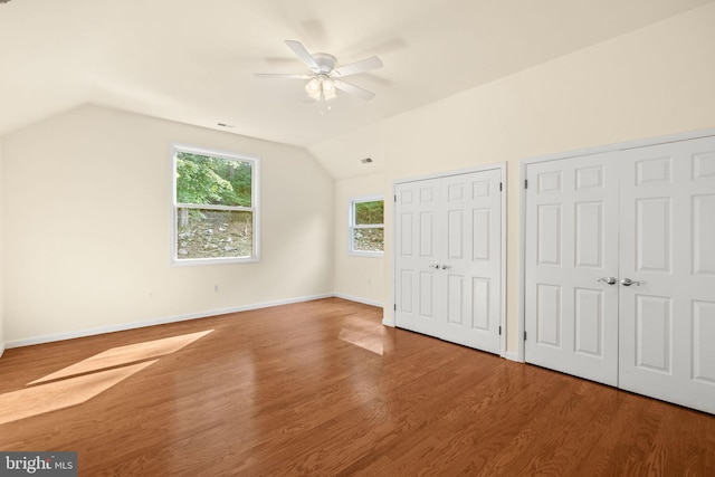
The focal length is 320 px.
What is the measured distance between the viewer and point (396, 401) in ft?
8.32

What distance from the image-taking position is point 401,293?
455 cm

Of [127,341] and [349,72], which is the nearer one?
[349,72]

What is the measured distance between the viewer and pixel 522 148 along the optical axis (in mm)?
3309

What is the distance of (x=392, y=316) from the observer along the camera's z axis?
4648mm

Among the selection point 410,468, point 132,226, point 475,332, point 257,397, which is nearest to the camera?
point 410,468

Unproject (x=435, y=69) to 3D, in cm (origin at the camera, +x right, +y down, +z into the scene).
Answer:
(78, -170, 323)

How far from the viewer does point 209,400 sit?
2.56 meters

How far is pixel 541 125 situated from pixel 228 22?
295cm

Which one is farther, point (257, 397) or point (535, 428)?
point (257, 397)

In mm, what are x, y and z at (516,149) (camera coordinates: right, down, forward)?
(1659, -931, 3350)

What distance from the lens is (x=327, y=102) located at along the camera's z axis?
416 cm

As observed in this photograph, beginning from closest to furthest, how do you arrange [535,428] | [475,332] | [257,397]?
[535,428] → [257,397] → [475,332]

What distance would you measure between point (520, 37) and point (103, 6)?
3.16 metres

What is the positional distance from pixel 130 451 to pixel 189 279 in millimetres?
3392

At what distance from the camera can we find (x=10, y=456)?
1.90 metres

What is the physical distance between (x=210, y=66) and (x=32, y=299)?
354cm

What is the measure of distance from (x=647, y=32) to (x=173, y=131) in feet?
18.3

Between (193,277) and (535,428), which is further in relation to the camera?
(193,277)

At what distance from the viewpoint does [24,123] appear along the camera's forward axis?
366cm

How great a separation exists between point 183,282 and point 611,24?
228 inches

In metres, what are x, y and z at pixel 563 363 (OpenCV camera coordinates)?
(1.95, 1.19, 3.04)

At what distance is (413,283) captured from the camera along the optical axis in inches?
172
